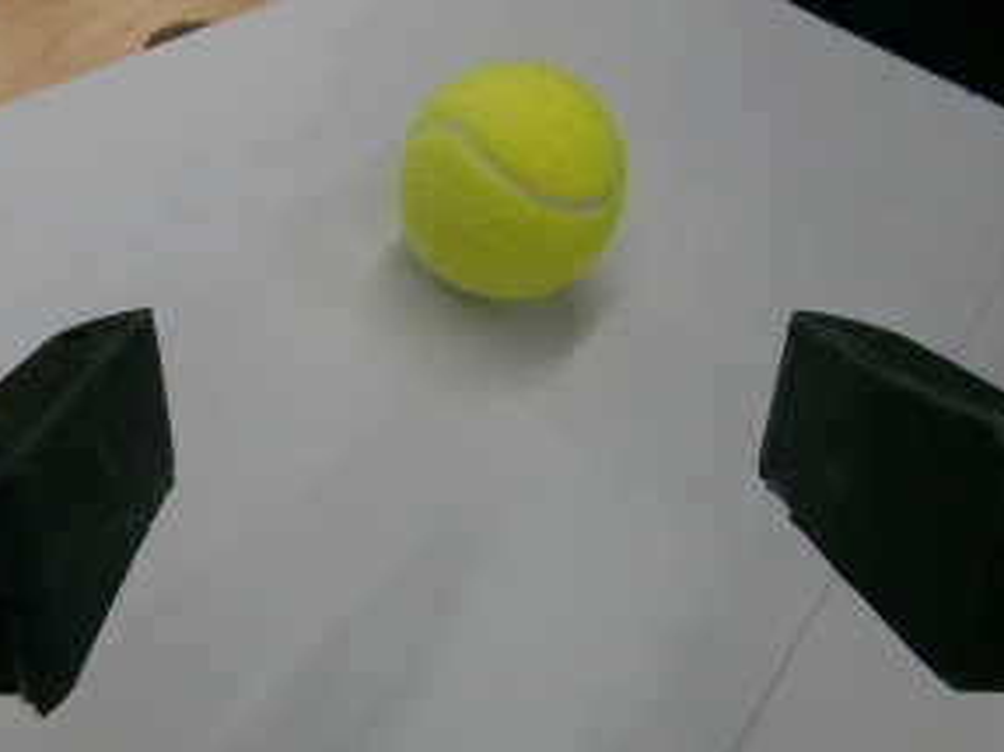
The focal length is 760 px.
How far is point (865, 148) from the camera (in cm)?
32.5
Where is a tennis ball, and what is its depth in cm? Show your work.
Location: (515, 155)
Edge pixels: (512, 64), (512, 299)
Apparent span = 299 − 64 = 235 px
True span ≈ 6.2 cm
Distance = focal length × true span / apparent span = 760 × 6.2 / 235 = 20.1 cm
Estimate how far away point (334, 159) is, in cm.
27.2
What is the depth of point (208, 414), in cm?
20.3
